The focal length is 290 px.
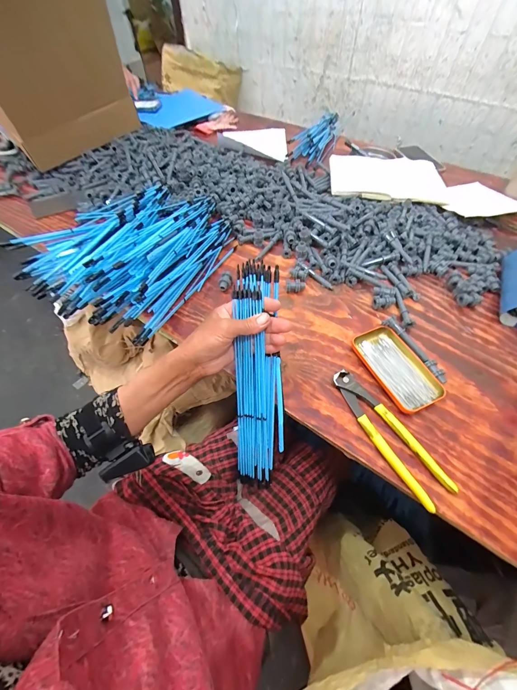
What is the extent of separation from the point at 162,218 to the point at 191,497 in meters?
0.57

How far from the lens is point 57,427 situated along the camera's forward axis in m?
0.37

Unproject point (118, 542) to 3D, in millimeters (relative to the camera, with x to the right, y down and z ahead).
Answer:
(-164, 231, 343)

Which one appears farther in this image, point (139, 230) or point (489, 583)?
point (489, 583)

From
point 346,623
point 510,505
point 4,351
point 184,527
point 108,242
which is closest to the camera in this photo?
point 510,505

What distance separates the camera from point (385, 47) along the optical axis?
1.60 metres

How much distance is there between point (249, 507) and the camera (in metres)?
0.59

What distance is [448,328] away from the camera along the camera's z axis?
0.53 metres

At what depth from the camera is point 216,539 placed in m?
0.49

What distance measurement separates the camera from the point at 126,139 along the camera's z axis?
95.5cm

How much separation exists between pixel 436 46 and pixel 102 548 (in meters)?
2.28

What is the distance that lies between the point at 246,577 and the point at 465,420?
41.2cm

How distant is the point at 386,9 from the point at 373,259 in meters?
1.85

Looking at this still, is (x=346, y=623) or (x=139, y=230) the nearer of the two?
(x=139, y=230)

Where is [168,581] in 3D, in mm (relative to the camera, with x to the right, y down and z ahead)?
(-97, 255, 316)

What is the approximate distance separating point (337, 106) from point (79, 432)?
2.40 m

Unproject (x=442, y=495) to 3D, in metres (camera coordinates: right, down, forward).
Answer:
(0.233, 0.192, 0.373)

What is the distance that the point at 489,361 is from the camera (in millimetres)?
483

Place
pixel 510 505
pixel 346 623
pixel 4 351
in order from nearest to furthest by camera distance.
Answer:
pixel 510 505 → pixel 346 623 → pixel 4 351

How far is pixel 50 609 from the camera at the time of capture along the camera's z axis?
0.19 m

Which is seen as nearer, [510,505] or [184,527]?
[510,505]

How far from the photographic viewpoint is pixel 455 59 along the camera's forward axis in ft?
4.73

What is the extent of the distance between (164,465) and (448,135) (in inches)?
86.31
